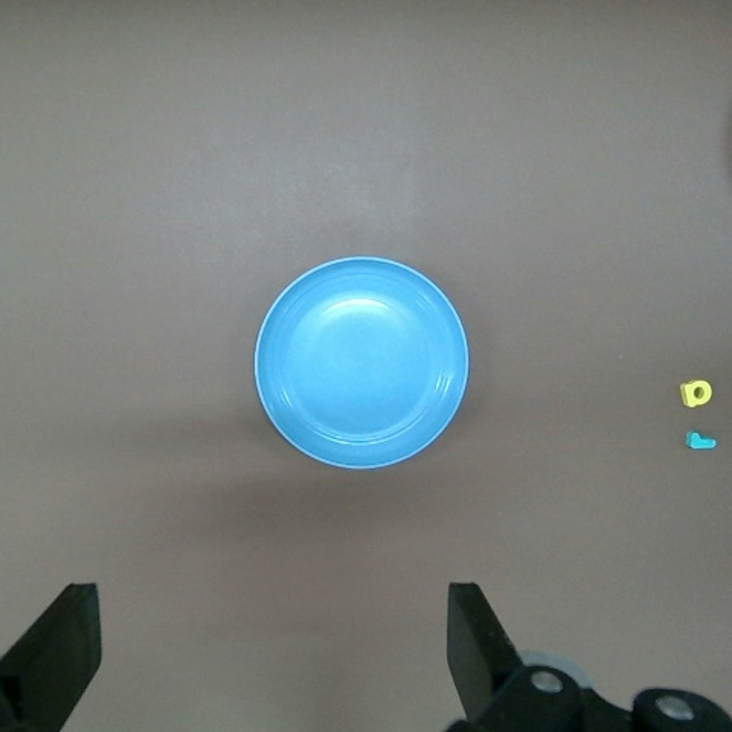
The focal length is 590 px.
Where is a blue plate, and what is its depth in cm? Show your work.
Location: (360, 357)
Endpoints: (255, 362), (468, 362)
Span in the image = 468 - 255 = 213 px
Real span ~ 19.8 cm
Distance from the camera = focal length * real span / span in the image = 590 * 19.8 / 213 = 54.8 cm
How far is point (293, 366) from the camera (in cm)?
56.3
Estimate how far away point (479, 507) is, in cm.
59.0
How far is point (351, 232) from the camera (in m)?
0.554
